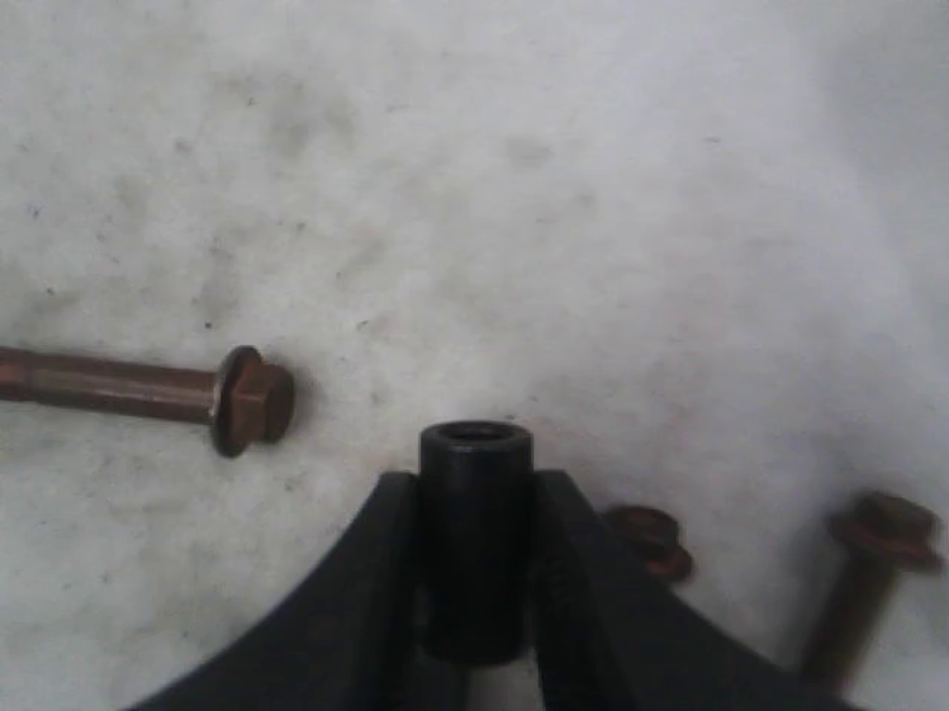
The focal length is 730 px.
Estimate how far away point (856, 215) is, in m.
0.14
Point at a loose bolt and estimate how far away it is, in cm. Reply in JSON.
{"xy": [150, 391], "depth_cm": 13.2}
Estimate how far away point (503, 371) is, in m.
0.14
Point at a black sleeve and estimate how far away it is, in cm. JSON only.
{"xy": [475, 539], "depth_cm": 10.5}
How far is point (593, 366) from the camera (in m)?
0.14
